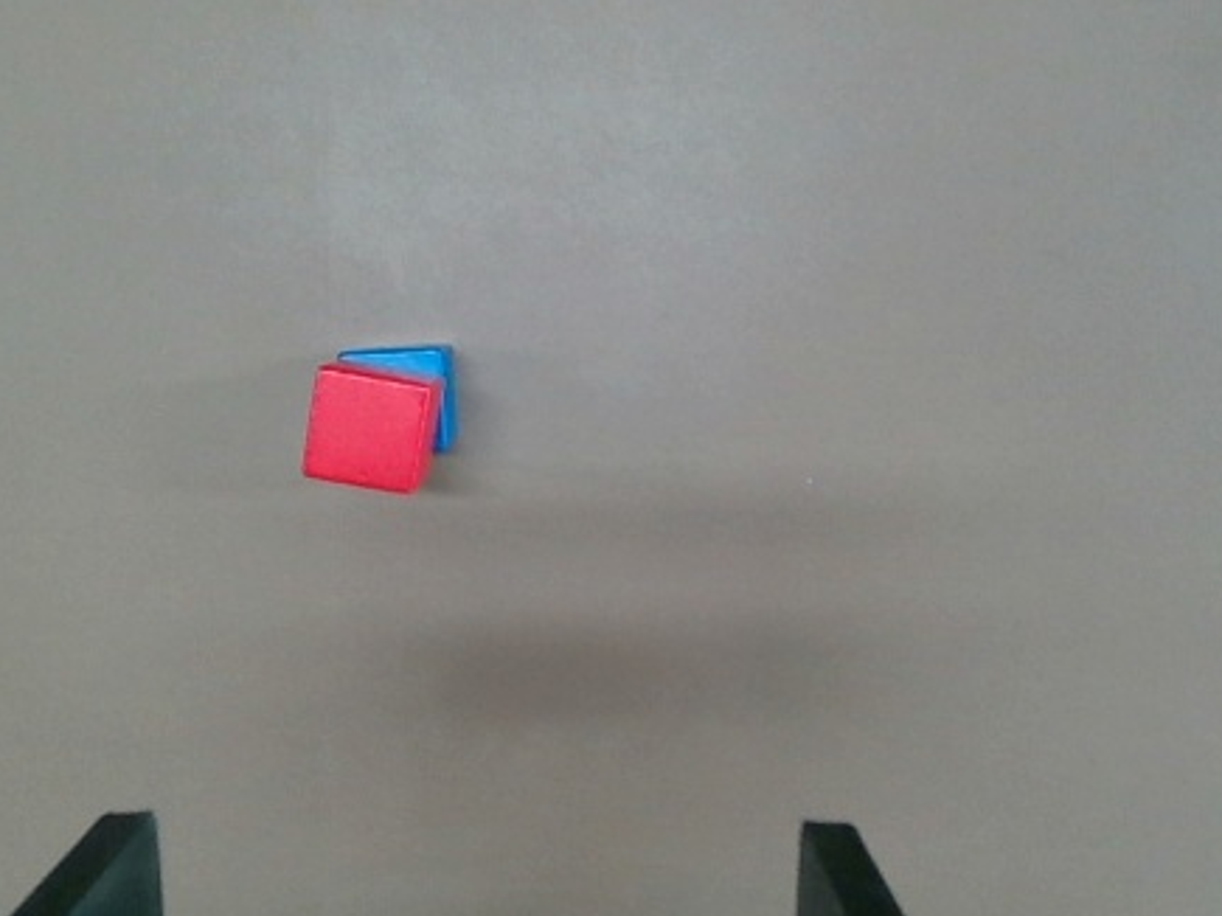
- Can I get the width of the red block at x=369, y=436? No need to be exact. Tell me briefly.
- Close to 5 centimetres.
